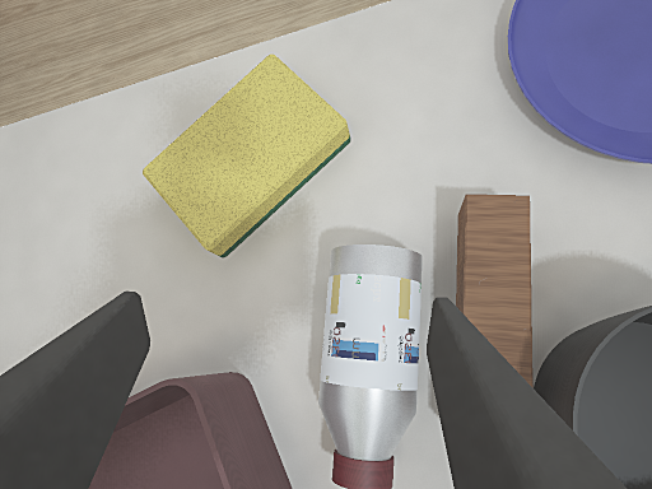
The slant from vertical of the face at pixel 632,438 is 90°.
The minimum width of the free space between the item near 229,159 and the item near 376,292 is 5.2 centimeters.
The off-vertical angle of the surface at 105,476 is 90°.
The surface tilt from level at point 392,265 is 25°.
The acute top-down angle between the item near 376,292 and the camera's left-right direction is 85°.
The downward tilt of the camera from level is 73°.
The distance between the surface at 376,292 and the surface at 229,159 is 12.7 centimeters.
